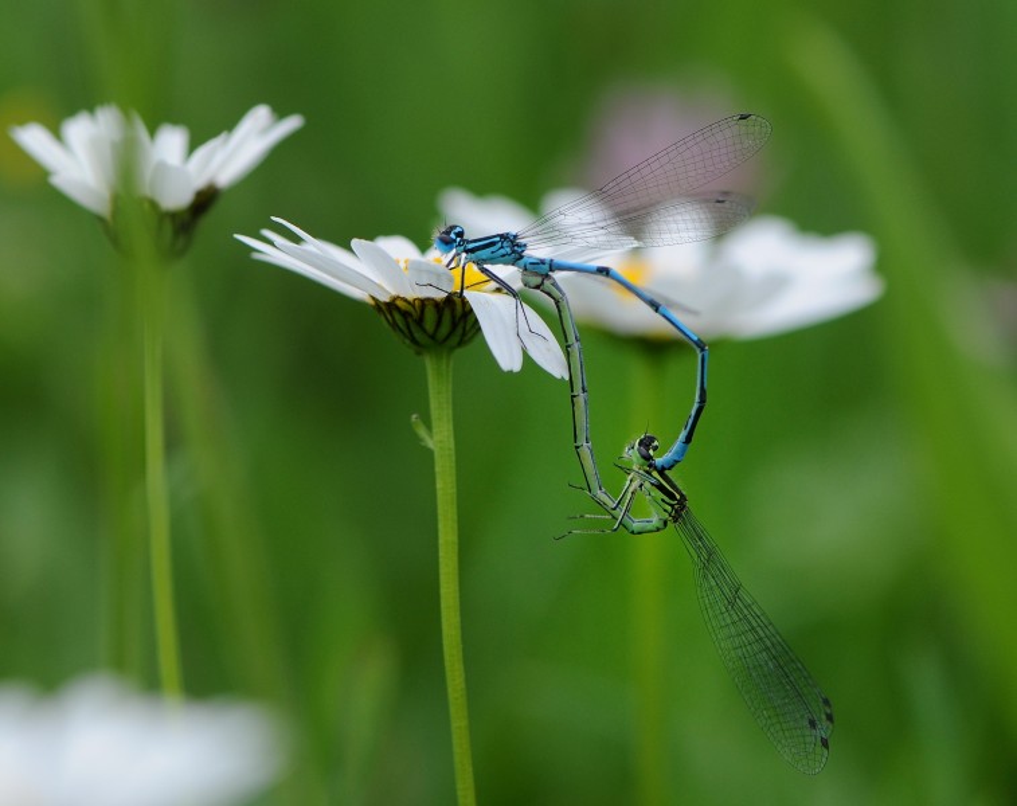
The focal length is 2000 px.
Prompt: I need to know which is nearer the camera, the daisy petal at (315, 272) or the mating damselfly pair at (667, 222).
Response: The daisy petal.

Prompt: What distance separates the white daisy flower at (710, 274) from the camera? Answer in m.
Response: 0.156 metres.

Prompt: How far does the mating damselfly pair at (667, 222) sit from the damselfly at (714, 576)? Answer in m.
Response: 0.031 metres.

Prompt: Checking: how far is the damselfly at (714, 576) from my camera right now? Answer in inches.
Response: 6.3 inches.

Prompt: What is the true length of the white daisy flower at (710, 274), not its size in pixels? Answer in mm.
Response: 36 millimetres.

